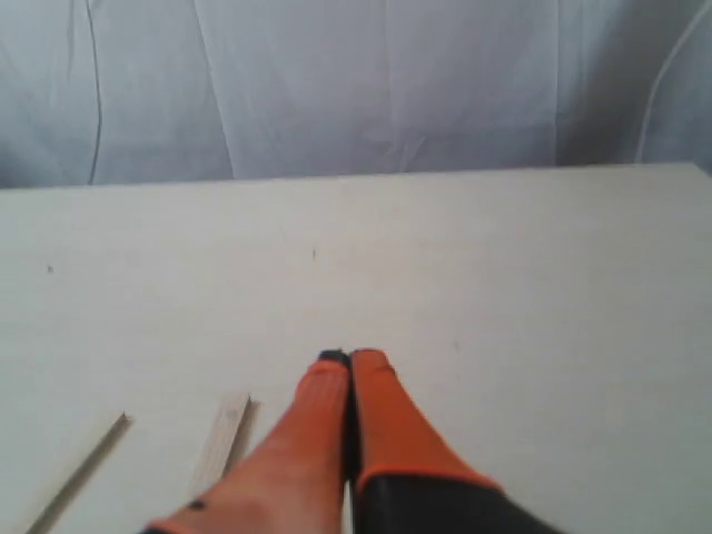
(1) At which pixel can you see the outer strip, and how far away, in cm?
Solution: column 68, row 470, 34 cm
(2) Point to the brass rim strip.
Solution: This photo doesn't show any brass rim strip.
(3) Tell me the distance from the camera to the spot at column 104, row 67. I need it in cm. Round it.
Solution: About 75 cm.
